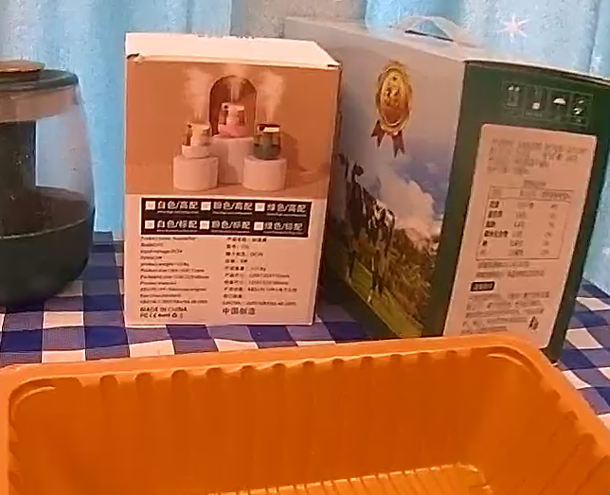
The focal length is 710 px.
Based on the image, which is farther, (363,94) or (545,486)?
(363,94)

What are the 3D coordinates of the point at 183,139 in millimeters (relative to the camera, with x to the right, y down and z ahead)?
(-74, -68, 433)

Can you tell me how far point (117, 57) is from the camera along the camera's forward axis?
0.728m

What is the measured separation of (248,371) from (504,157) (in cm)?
20.4

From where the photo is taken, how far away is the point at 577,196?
436 millimetres

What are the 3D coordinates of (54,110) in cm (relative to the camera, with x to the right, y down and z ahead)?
(-16.9, -9.9, 46.2)

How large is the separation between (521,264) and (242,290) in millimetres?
188

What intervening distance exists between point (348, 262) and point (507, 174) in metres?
0.158

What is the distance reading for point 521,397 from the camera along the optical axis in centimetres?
34.6

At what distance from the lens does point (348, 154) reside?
1.671 feet

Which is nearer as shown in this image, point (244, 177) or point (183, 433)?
point (183, 433)

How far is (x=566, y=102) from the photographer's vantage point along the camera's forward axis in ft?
1.334

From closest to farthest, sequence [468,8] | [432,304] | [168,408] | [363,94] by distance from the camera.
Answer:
[168,408] < [432,304] < [363,94] < [468,8]

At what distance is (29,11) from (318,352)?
1.754ft

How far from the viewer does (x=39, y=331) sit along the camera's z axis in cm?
44.3

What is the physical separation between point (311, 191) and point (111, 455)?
231 mm

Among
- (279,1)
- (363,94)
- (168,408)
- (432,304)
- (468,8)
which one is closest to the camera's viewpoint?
(168,408)

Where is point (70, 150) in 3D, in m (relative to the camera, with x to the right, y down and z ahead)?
(-0.163, -0.072, 0.481)

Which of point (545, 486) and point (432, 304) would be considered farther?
point (432, 304)

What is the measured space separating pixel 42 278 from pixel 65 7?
1.159ft

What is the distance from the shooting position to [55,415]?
0.922 ft

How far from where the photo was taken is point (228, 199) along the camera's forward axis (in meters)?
0.453

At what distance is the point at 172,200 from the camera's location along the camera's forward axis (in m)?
0.446
